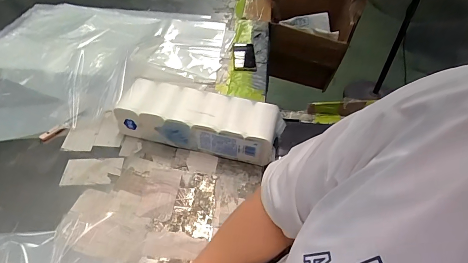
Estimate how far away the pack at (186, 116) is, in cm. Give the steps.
Edge pixels: (114, 107), (273, 138)
Real size ≈ 40.9 cm
Size in pixels = √((273 − 114)² + (138 − 107)²) = 162 px
Focal length ≈ 310 px
Distance from the camera = focal length × real size ÷ size in pixels = 310 × 40.9 ÷ 162 = 78.3 cm
